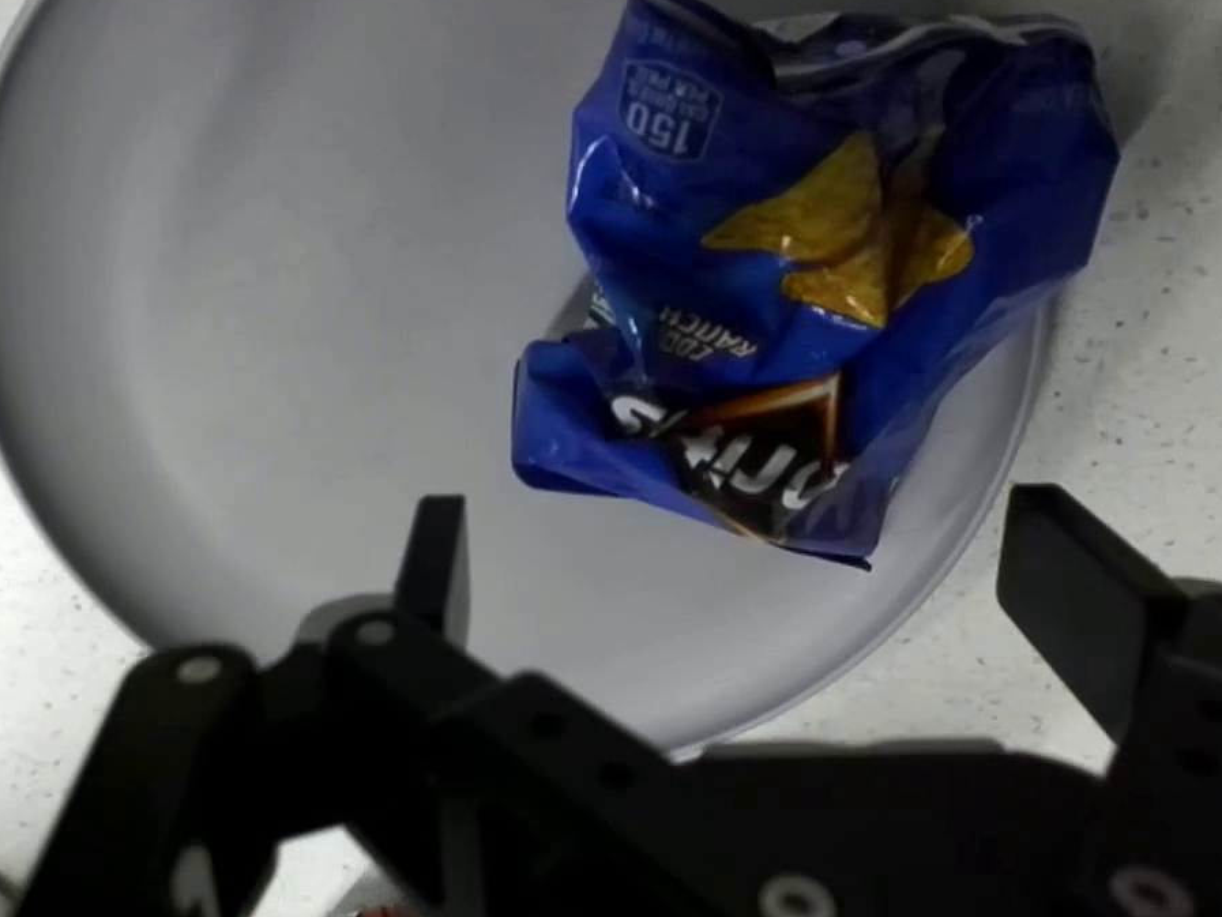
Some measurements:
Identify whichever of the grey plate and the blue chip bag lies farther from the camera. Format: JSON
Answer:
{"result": "grey plate"}
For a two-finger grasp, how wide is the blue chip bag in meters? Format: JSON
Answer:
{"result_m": 0.10}
